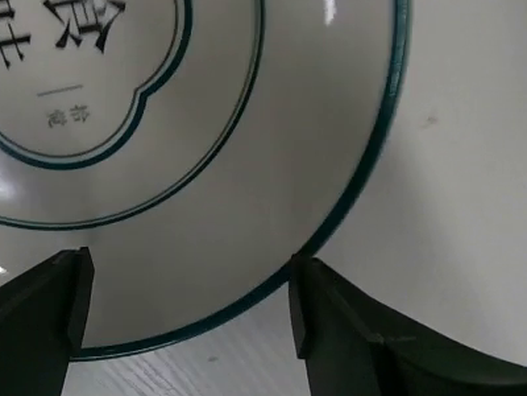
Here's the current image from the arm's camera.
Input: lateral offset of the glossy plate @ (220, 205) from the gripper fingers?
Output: The off-center distance of the glossy plate @ (220, 205) from the gripper centerline is 1.0 cm to the right.
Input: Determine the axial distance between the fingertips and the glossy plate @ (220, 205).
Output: The approach-axis offset between the TCP and the glossy plate @ (220, 205) is 2.1 cm.
